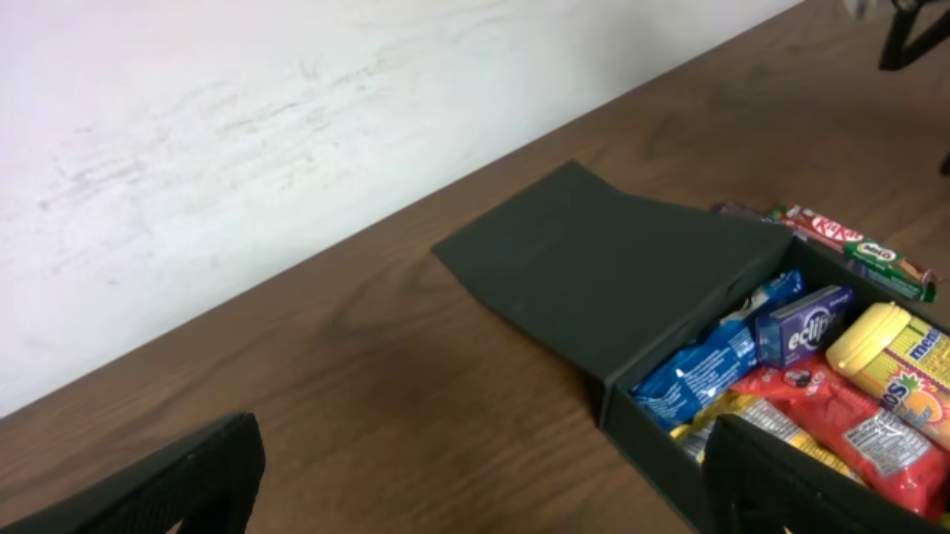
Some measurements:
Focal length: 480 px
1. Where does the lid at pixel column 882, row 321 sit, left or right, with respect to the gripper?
right
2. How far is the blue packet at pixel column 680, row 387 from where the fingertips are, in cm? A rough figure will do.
29
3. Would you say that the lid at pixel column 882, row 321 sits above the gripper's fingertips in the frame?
yes
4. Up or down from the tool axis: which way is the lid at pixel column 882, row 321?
down
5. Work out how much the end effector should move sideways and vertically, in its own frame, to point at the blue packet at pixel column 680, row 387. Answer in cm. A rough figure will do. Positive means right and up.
14, -15
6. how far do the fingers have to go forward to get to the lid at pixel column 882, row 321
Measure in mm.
195
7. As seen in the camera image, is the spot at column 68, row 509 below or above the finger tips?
below
